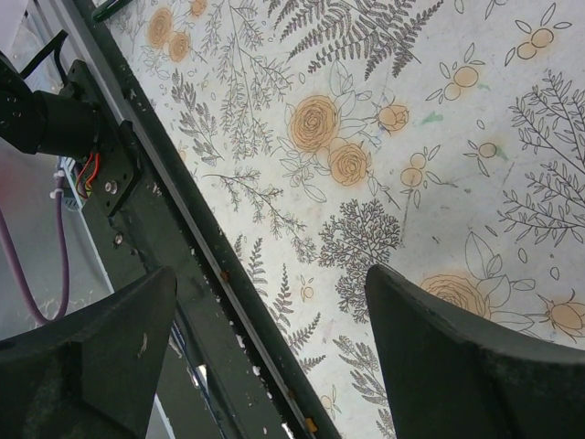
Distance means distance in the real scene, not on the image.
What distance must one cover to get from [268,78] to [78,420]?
272mm

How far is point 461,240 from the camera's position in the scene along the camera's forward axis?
0.722 ft

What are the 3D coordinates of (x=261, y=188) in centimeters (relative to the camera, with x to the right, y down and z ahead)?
(-2.4, -2.3, 30.1)

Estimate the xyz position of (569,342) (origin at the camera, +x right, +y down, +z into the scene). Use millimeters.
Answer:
(131, 58, 191)

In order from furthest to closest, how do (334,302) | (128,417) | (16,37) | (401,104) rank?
(16,37), (334,302), (401,104), (128,417)

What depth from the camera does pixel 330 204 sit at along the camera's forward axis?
0.267 meters

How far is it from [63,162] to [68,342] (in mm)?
487

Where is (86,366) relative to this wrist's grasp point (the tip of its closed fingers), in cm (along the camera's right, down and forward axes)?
(-3.3, 1.0, -7.2)

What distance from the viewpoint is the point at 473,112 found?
8.63 inches

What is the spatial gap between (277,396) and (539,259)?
0.637ft

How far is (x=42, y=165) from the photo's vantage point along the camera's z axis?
52.0 cm

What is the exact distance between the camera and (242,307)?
0.317 metres

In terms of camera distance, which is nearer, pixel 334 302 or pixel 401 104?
pixel 401 104

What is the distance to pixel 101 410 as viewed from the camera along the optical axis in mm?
84

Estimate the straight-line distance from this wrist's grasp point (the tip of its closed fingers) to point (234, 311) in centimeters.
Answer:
18.3

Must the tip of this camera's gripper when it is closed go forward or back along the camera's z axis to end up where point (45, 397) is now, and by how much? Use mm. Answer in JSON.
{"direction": "back", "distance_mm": 86}

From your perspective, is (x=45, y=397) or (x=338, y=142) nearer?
(x=45, y=397)

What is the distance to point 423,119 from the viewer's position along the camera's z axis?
0.234 m

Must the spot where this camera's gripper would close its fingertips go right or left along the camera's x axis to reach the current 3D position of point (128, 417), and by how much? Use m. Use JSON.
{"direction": "left", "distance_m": 0.034}

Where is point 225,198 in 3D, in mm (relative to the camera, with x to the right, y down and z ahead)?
(-55, -17, 322)

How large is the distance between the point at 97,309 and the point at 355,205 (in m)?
0.186

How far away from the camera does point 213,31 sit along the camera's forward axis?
338 mm

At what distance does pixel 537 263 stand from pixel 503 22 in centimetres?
12.7

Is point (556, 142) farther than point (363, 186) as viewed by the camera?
No

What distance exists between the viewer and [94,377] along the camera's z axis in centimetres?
8.0

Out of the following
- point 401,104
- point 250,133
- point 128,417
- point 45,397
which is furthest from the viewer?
point 250,133

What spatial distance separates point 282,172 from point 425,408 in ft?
0.707
